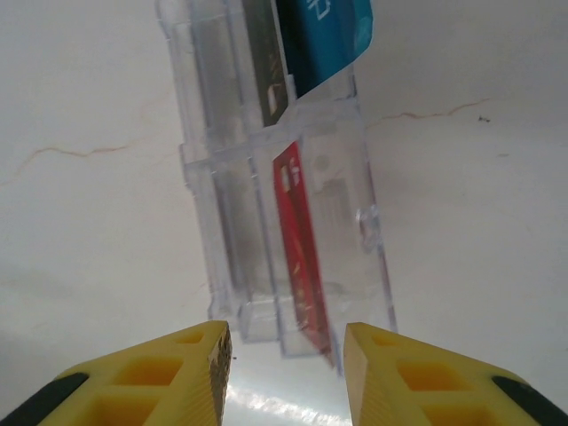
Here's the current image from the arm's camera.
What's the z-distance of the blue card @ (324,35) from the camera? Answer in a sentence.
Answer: The range from the camera to the blue card @ (324,35) is 12.6 cm.
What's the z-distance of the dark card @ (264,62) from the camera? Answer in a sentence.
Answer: The range from the camera to the dark card @ (264,62) is 15.7 cm.
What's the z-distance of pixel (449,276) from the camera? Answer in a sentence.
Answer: The range from the camera to pixel (449,276) is 20.9 cm.
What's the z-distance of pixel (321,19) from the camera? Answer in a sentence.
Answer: The range from the camera to pixel (321,19) is 12.6 cm.
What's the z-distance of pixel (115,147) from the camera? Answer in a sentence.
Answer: The range from the camera to pixel (115,147) is 24.1 cm.
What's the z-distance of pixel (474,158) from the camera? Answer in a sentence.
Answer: The range from the camera to pixel (474,158) is 20.5 cm.
